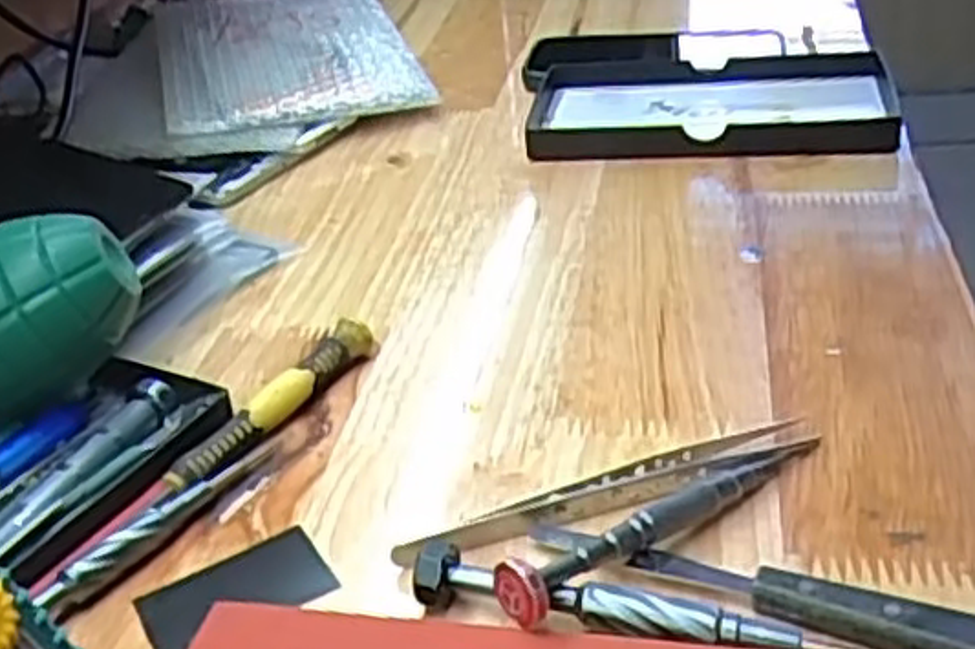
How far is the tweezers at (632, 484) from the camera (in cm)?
33.7
